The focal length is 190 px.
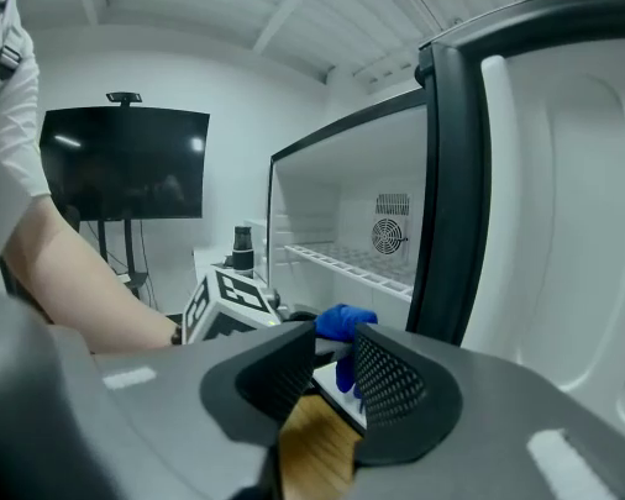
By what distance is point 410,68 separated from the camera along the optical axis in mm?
1410

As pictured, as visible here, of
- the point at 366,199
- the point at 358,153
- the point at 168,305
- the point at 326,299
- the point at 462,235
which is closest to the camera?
the point at 462,235

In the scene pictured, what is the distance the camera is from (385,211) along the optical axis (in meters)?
0.406

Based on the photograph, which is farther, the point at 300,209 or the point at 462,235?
the point at 300,209

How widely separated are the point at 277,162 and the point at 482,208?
411 mm

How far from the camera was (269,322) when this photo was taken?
0.516ft

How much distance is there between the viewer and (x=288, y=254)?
1.570 ft

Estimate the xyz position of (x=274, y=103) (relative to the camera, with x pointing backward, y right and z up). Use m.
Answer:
(-1.586, -0.428, 1.493)

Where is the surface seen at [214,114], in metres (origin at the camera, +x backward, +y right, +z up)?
(-1.338, -0.913, 1.177)

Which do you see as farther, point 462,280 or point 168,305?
point 168,305

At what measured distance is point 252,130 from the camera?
155.3 cm

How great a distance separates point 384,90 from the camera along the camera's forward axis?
180.2 centimetres

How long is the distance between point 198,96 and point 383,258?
1.972 meters

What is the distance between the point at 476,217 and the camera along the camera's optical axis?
0.066m

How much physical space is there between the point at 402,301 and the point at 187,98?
208.0 cm

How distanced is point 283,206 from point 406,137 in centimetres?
32.1

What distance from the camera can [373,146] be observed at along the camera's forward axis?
224 mm
